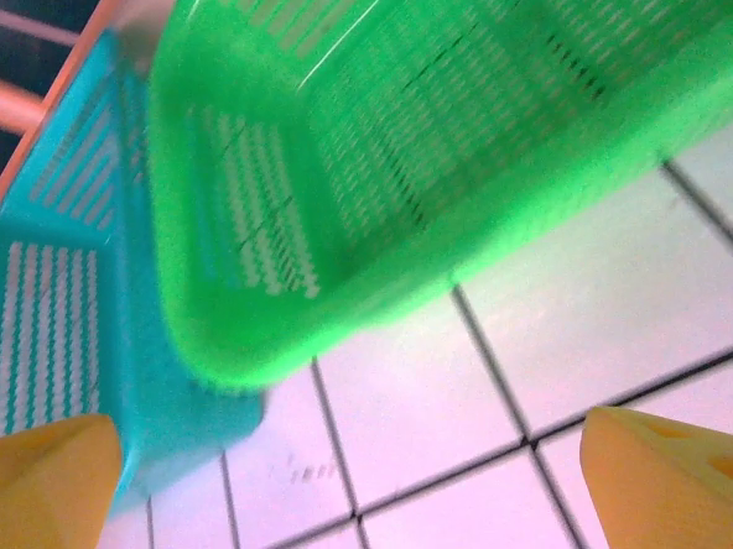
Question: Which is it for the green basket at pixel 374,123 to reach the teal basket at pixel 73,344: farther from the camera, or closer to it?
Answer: farther

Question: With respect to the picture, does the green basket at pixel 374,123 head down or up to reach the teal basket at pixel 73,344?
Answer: down

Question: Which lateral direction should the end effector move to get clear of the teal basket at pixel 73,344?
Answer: right

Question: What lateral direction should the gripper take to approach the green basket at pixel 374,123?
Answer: right

